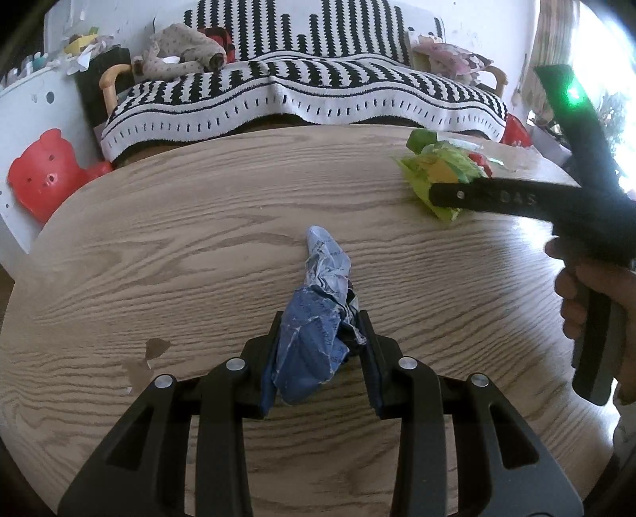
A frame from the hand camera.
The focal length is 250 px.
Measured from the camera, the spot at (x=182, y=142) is 61.6 cm away.
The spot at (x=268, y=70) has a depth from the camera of 56.6 cm.
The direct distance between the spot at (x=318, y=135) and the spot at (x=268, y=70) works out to 51.8 cm.
